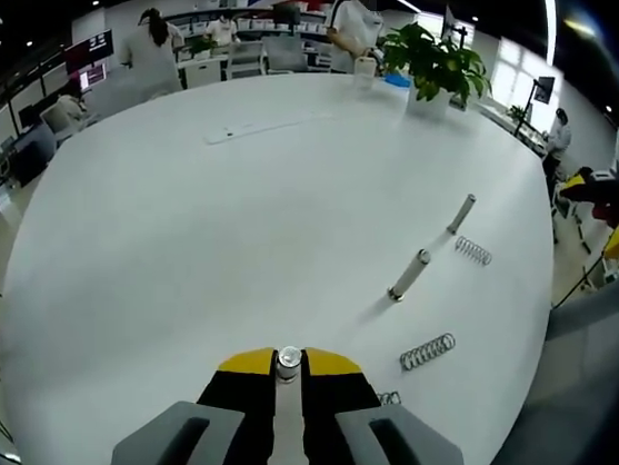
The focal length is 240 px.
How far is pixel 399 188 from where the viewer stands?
0.32 m

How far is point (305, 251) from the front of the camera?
225 mm

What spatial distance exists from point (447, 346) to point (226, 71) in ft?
9.99

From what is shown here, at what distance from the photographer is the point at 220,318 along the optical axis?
0.17 m

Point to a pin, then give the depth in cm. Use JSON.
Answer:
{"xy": [289, 357], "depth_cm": 10.5}

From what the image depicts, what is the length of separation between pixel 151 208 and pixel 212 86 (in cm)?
74.7

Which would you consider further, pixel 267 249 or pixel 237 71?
pixel 237 71

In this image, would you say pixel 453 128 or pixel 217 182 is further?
pixel 453 128

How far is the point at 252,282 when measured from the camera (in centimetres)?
19.7

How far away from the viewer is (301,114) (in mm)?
497

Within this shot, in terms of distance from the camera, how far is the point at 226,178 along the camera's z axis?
0.976ft

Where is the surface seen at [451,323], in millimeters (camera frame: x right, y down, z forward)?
(138, 84, 184)

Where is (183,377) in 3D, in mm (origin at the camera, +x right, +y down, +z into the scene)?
(-91, 107, 132)

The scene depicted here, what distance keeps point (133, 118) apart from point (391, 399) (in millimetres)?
846

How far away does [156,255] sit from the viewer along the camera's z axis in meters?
0.20

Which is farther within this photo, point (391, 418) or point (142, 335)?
point (142, 335)

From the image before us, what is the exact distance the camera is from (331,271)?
0.21 m

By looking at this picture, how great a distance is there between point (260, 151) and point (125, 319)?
301 millimetres
